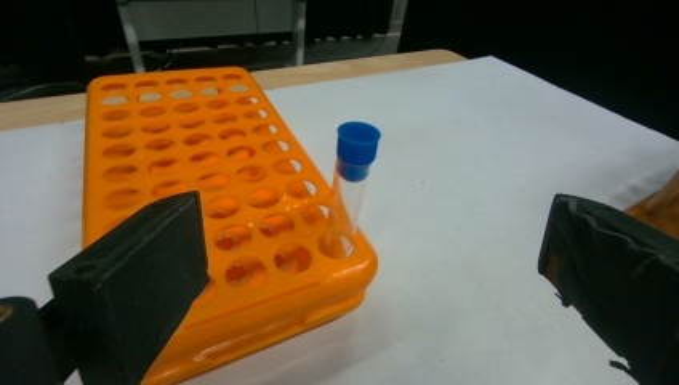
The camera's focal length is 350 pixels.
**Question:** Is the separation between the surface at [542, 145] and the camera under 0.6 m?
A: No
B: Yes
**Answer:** B

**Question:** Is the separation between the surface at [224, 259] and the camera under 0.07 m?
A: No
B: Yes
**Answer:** A

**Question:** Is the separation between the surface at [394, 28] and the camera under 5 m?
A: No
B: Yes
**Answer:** B

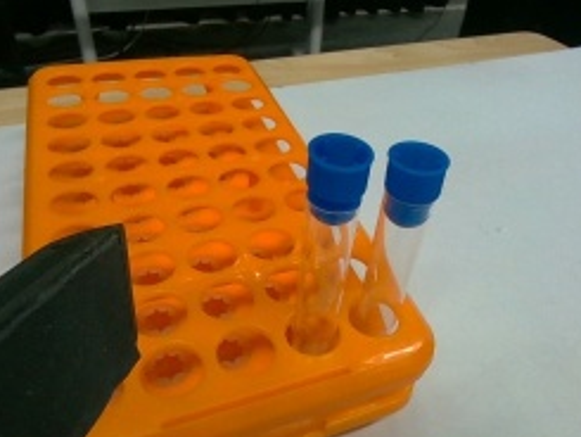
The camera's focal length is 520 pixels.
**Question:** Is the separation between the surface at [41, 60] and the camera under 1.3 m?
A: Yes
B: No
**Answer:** B

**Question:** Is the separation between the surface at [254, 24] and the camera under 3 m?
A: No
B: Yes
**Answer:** B

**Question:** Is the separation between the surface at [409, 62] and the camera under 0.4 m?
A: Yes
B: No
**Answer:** B

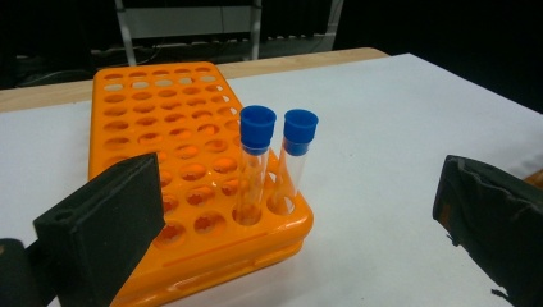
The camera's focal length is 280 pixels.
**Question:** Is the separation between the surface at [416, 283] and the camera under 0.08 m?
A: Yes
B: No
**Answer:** B

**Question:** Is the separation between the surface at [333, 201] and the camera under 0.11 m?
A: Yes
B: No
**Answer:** B

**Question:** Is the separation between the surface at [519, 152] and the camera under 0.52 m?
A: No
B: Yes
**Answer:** B

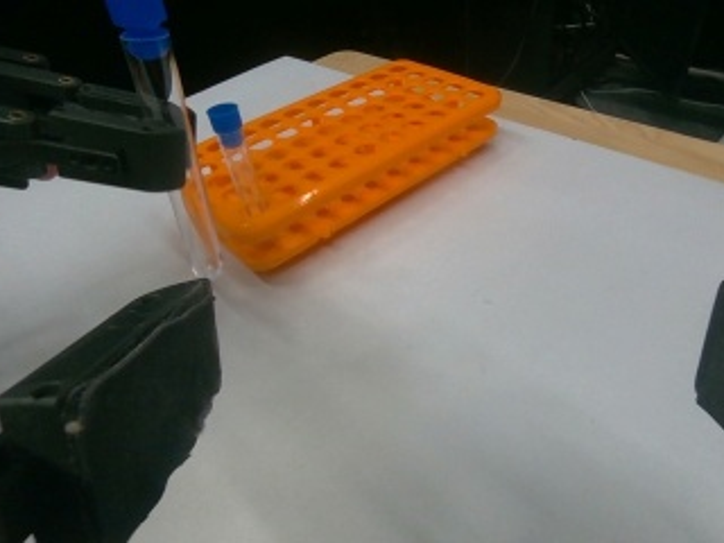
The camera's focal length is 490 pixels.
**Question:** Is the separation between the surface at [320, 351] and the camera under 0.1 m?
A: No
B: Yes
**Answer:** A

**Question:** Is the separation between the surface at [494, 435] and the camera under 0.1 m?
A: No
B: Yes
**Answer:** A

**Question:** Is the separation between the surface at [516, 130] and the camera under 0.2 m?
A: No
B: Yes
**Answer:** A

